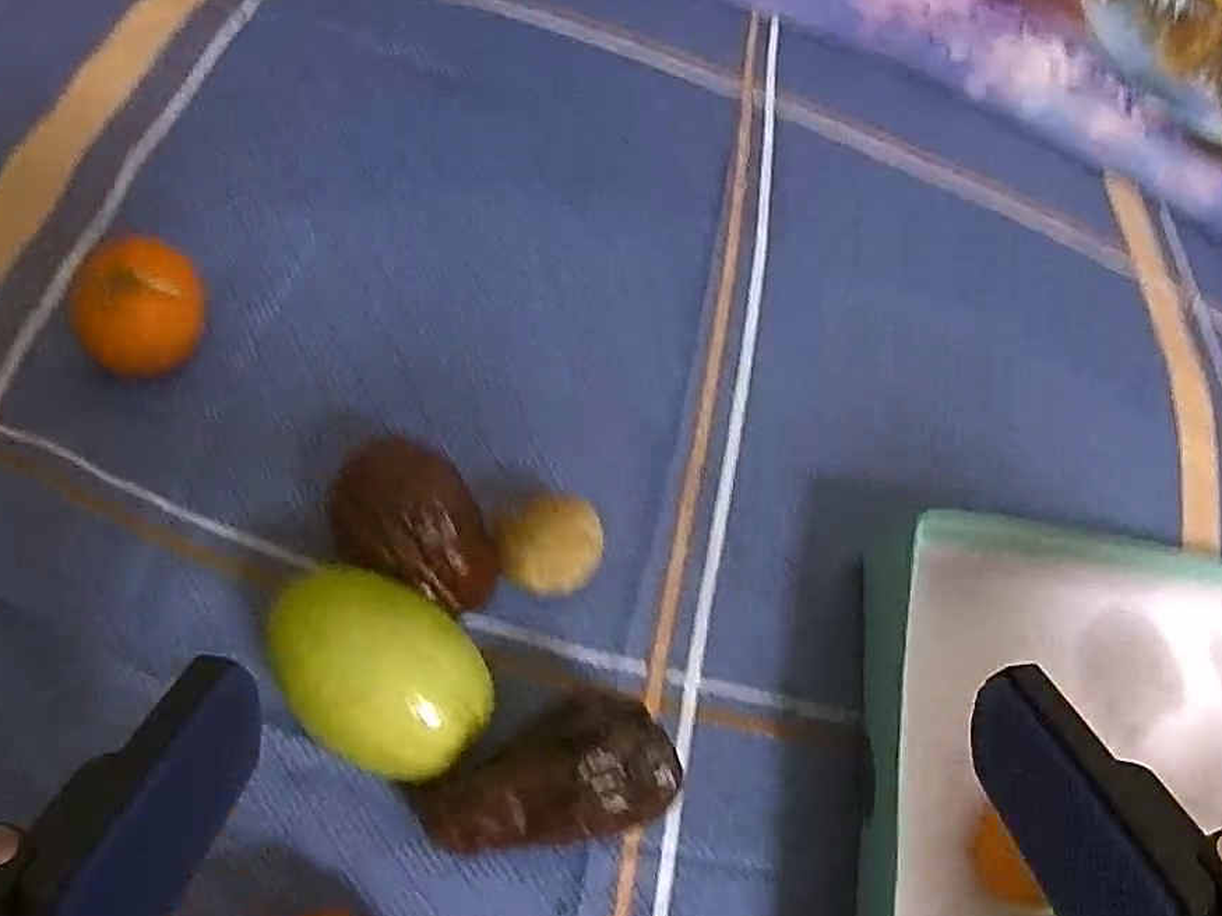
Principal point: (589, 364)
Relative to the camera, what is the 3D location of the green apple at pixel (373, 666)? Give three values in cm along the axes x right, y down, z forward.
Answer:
-4.7, 5.1, 16.1
